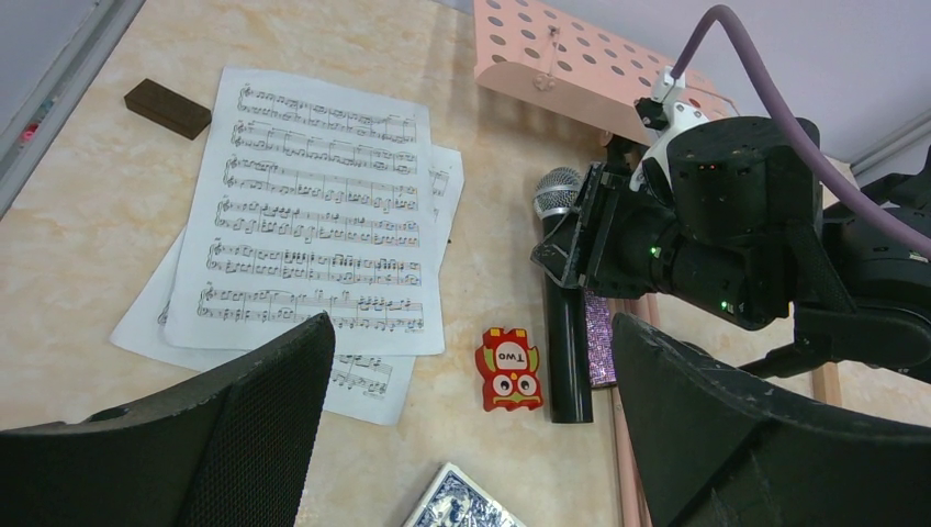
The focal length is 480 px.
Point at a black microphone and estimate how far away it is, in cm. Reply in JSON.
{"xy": [560, 183], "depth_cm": 50.6}
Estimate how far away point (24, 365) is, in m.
0.302
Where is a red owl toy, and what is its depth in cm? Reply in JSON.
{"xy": [505, 356], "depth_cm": 41.0}
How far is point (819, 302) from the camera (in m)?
0.236
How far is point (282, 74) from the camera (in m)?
0.486
